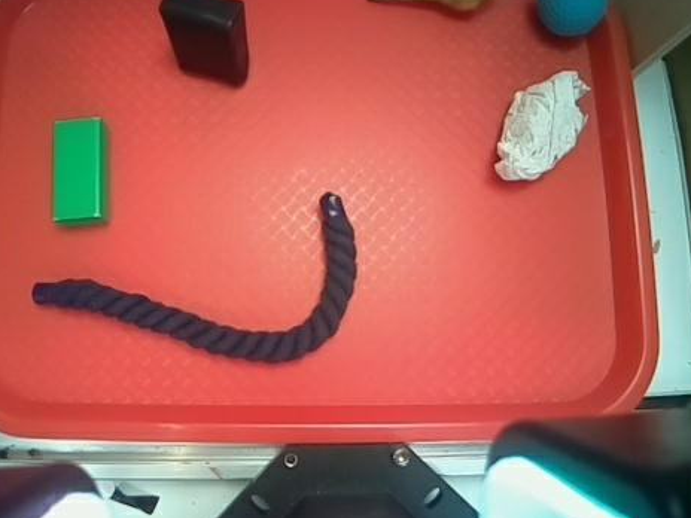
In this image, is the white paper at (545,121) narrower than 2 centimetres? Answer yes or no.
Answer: No.
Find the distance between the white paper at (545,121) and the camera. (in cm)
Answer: 27.3 centimetres.
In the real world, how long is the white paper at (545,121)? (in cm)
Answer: 6.7 centimetres.
